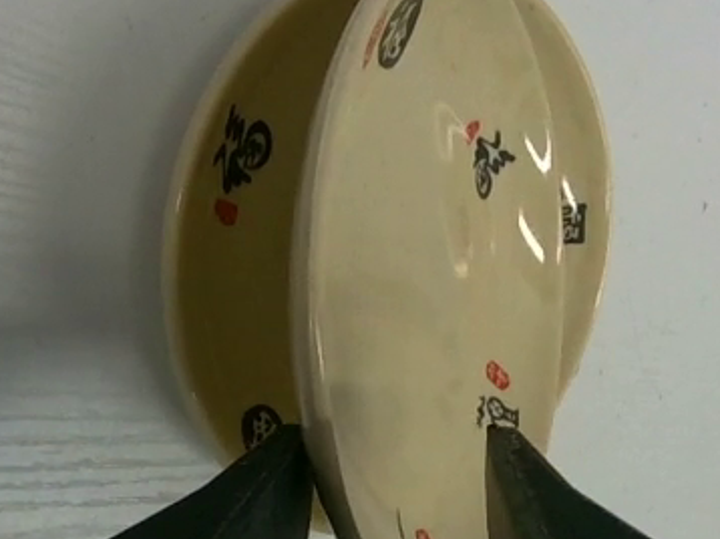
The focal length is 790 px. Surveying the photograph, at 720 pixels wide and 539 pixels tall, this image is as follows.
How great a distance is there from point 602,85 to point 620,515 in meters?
0.177

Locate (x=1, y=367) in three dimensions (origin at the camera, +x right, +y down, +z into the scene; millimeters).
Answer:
(-71, 20, 159)

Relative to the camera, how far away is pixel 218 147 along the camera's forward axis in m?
0.170

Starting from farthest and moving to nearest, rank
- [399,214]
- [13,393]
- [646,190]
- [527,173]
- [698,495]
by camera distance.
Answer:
[698,495] > [646,190] > [527,173] > [399,214] > [13,393]

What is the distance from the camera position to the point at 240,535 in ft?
0.298

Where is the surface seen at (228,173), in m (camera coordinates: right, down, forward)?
(-0.027, -0.020, 0.171)

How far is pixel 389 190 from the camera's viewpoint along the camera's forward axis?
0.592ft

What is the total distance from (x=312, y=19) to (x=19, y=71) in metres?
0.060

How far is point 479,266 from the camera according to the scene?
21.0cm

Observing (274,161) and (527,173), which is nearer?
(274,161)

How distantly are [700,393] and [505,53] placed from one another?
0.215 meters

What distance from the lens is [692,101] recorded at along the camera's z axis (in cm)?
30.0

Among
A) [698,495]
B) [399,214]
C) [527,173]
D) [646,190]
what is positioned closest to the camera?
[399,214]

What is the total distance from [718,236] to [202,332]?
24.8 cm

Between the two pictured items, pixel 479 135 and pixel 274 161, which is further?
pixel 479 135

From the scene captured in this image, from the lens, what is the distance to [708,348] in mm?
343

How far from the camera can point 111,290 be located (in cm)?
17.1

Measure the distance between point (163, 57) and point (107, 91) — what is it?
0.014 meters

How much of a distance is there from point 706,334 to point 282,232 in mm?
240

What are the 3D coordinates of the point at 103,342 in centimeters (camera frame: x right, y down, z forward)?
(-5.4, 1.6, 17.2)

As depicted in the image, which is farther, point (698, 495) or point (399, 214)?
point (698, 495)

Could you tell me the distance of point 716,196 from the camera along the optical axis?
0.323 metres

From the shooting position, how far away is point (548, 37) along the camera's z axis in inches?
8.41
